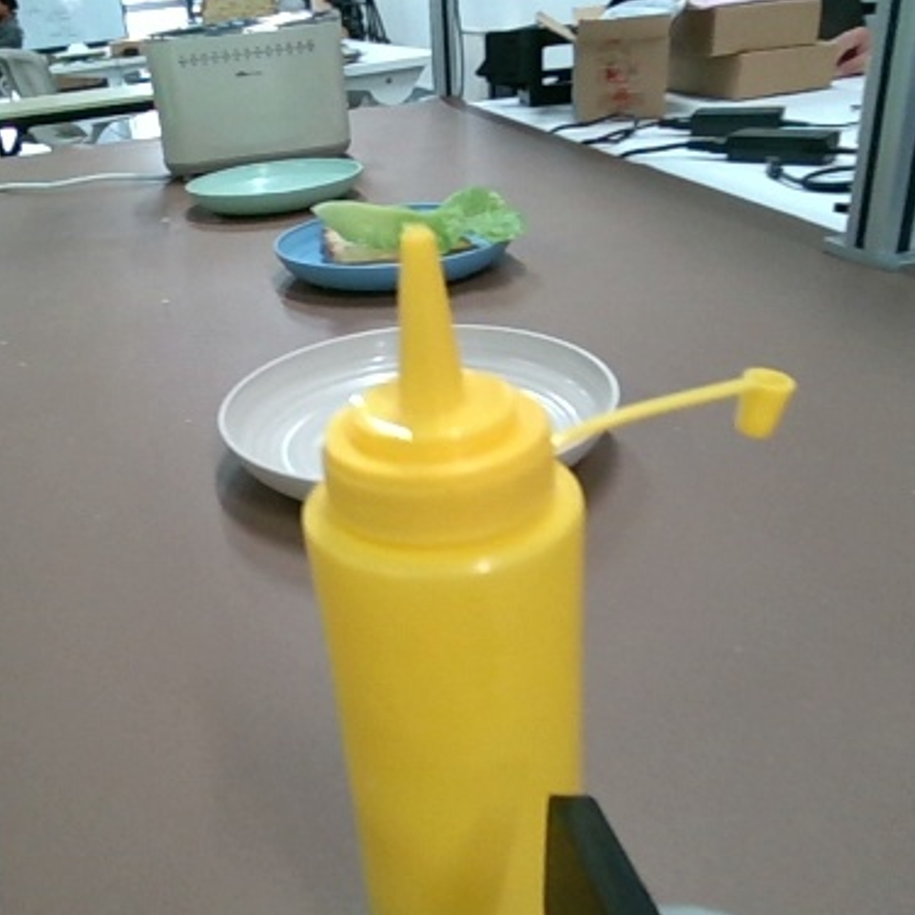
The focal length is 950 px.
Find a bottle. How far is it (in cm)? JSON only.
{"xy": [445, 508], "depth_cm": 14.2}
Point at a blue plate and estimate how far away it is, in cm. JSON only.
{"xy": [298, 247], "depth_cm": 78.5}
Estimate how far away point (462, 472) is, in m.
0.142
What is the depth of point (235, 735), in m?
0.308
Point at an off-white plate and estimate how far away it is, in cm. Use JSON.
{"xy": [276, 411], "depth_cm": 51.6}
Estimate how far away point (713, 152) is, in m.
1.081
